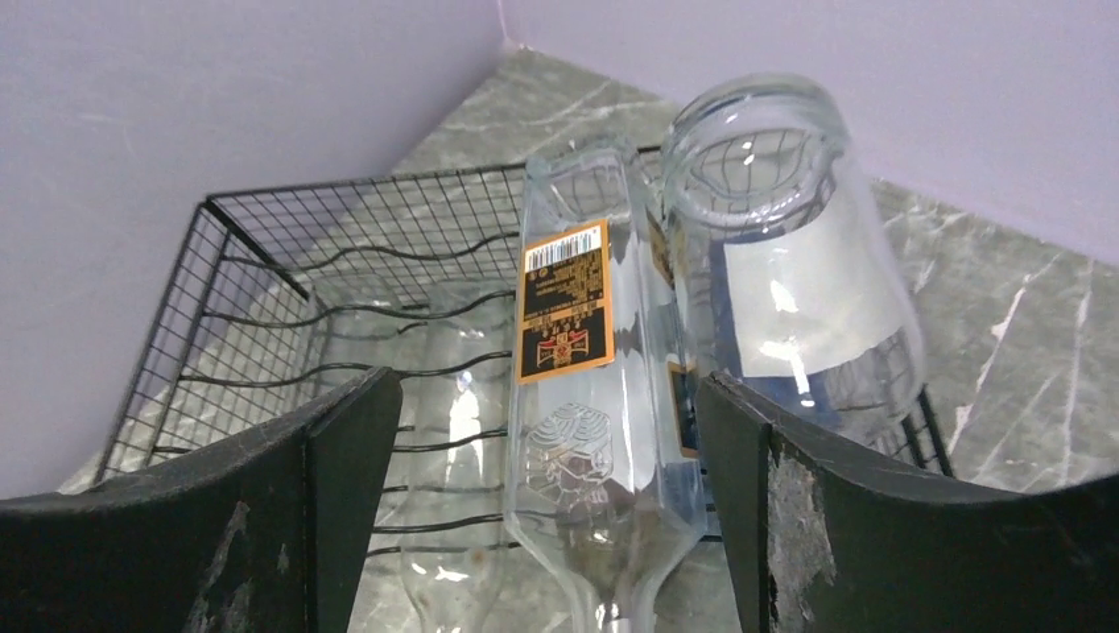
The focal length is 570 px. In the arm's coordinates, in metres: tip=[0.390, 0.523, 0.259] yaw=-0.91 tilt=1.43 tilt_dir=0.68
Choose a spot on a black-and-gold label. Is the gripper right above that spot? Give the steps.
Black-and-gold label: pixel (565, 315)
Where the gripper would land: (579, 465)
Offset right in the picture ~ -0.005 m
Offset up in the picture ~ 0.063 m
Picture right, in the arm's axes = (cos(yaw), sin(yaw)) = (cos(-0.91), sin(-0.91)) = (0.614, -0.790)
Picture up, in the arm's axes = (-sin(yaw), cos(yaw)) = (0.790, 0.614)
Move = offset right * picture right + offset up * picture up = -0.005 * (0.614, -0.790) + 0.063 * (0.790, 0.614) = (0.047, 0.043) m
New position = tip + move = (0.390, 0.523) + (0.047, 0.043) = (0.437, 0.566) m
Distance to move = sqrt(0.047**2 + 0.043**2) = 0.064 m
Lined up (within 0.02 m)? 0.064 >= 0.02, so no
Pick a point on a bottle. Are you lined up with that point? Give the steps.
Bottle: pixel (603, 493)
Where the gripper would land: (579, 465)
Offset right in the picture ~ 0.009 m
Offset up in the picture ~ -0.010 m
Picture right, in the arm's axes = (cos(yaw), sin(yaw)) = (cos(-0.91), sin(-0.91)) = (0.614, -0.790)
Picture up, in the arm's axes = (-sin(yaw), cos(yaw)) = (0.790, 0.614)
Move = offset right * picture right + offset up * picture up = 0.009 * (0.614, -0.790) + (-0.010) * (0.790, 0.614) = (-0.002, -0.013) m
New position = tip + move = (0.390, 0.523) + (-0.002, -0.013) = (0.388, 0.510) m
Distance to move = sqrt((-0.002)**2 + (-0.013)**2) = 0.013 m
Lined up (within 0.02 m)? 0.013 < 0.02, so yes
